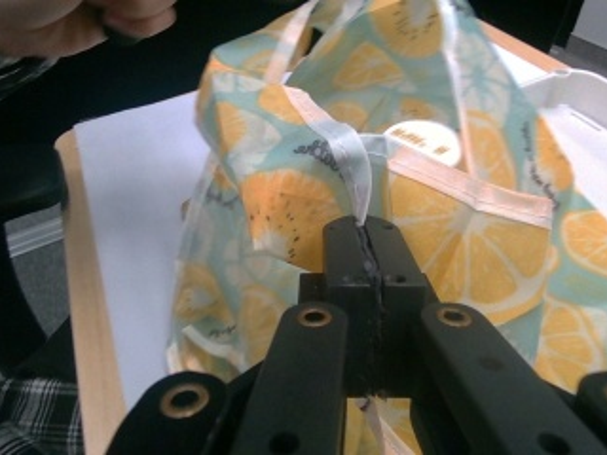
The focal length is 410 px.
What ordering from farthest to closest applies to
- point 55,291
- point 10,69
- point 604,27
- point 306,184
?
point 604,27 > point 55,291 > point 10,69 > point 306,184

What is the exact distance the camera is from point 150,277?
1.070 feet

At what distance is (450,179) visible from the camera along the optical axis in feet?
0.421

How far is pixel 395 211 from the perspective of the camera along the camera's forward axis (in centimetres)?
12.4

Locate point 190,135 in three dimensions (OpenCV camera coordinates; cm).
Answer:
(-11.7, -9.6, 43.7)

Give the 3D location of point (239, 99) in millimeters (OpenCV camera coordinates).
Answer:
(-22, -46, 149)

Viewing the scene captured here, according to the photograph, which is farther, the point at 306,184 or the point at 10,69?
the point at 10,69

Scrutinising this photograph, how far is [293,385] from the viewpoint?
5.6 cm

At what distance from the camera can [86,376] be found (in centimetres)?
29.0

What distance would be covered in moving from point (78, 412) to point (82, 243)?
0.144 metres

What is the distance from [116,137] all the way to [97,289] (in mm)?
186

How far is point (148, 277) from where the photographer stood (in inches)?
12.85

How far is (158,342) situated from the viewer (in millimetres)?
292

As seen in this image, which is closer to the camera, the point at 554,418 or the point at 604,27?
the point at 554,418

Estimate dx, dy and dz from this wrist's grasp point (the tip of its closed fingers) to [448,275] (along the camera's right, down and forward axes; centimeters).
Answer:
(3.4, 1.0, 2.2)

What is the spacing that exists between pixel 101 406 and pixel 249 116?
0.233 metres

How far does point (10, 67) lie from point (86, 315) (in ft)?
0.588

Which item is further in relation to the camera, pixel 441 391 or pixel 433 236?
pixel 433 236

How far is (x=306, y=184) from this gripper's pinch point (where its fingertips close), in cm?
2.2

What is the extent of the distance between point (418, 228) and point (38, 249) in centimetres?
148.6

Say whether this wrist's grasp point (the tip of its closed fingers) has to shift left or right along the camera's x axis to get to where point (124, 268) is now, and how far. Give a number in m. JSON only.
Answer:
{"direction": "left", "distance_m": 0.157}

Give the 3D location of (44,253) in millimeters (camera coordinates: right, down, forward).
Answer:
(-806, 80, 1316)

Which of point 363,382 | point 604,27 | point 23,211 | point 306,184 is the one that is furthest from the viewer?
point 604,27

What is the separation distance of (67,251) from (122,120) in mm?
172

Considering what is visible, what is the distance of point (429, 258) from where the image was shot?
0.132 meters

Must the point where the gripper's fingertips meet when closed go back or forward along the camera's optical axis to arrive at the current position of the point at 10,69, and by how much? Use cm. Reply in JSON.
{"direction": "forward", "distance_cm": 13.1}

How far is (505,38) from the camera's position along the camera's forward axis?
0.528m
